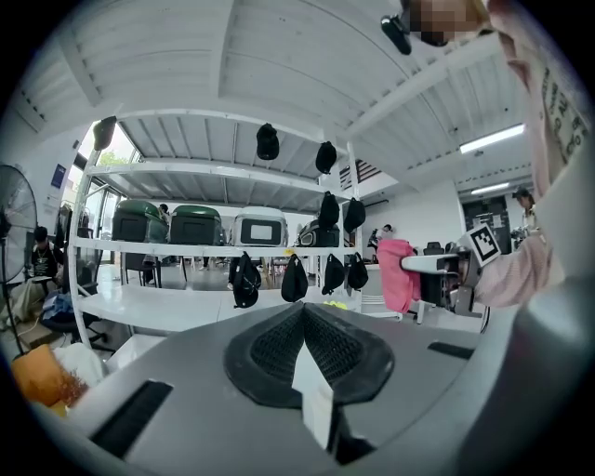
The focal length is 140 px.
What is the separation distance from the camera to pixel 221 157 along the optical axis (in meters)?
1.123

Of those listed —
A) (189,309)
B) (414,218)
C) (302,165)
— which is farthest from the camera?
(414,218)

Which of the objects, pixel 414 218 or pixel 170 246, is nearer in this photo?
pixel 170 246

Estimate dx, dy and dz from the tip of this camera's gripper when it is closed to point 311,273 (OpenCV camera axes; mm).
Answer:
(287, 960, 3573)

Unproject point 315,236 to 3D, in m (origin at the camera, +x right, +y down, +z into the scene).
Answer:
(0.116, 0.004, 1.101)

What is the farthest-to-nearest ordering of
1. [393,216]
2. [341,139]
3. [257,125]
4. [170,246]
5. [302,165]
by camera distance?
1. [393,216]
2. [341,139]
3. [302,165]
4. [257,125]
5. [170,246]

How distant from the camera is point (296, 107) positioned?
1.515 meters

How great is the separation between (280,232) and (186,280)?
3.037 m

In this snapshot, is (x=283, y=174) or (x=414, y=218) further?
(x=414, y=218)

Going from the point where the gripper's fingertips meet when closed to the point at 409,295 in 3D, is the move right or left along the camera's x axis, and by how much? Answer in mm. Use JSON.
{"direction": "right", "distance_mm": 191}

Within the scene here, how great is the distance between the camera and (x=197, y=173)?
1.987ft

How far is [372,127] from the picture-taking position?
5.874ft

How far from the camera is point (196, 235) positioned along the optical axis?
68.1 centimetres

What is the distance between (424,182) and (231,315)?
4.996 metres

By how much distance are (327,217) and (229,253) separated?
0.599m

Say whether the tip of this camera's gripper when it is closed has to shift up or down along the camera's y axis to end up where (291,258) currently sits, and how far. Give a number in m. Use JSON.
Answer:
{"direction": "down", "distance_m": 0.072}

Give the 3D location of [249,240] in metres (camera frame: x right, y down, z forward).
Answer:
(-0.292, 0.024, 0.772)

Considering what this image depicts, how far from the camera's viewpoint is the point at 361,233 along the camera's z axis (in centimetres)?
104.9

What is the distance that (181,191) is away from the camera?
875mm

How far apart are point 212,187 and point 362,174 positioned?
176.04 inches

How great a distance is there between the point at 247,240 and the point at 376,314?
47.92 inches

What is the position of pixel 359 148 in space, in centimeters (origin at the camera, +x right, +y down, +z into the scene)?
(102.7, -155.0, 213.5)

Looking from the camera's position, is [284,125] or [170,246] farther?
[284,125]

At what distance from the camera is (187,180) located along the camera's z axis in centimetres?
72.9

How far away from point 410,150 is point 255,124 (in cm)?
300.1

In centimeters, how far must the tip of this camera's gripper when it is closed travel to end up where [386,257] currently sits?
20.7

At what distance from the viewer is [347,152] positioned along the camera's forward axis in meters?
1.105
